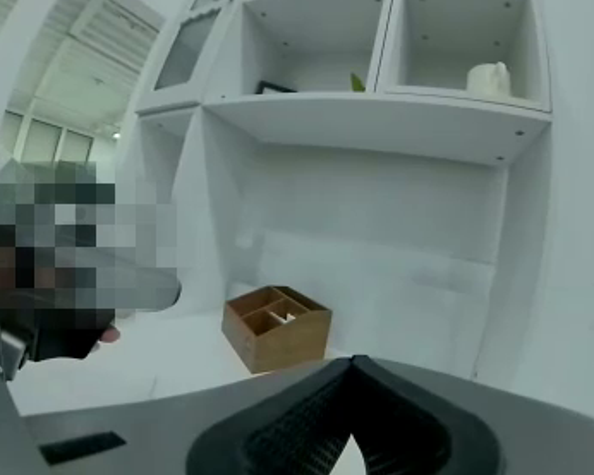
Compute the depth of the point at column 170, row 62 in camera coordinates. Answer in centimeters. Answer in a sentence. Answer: The point at column 170, row 62 lies at roughly 65 cm from the camera.
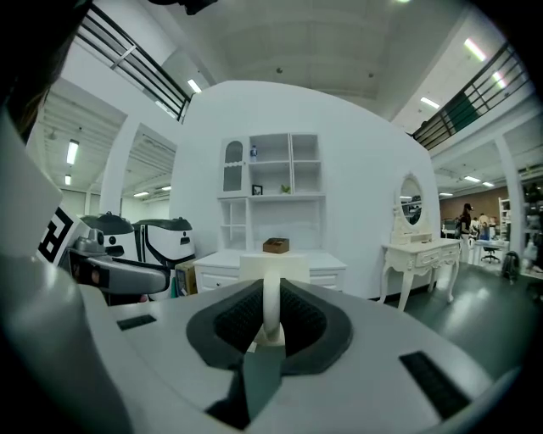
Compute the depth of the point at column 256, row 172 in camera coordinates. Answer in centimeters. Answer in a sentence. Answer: The point at column 256, row 172 lies at roughly 135 cm from the camera.
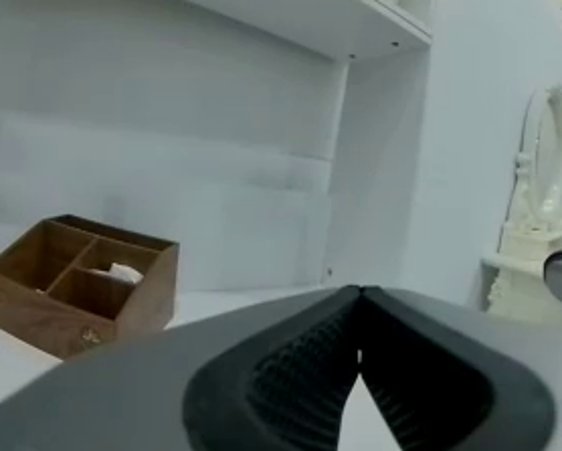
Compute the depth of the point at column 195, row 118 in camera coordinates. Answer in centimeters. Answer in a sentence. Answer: The point at column 195, row 118 lies at roughly 54 cm from the camera.
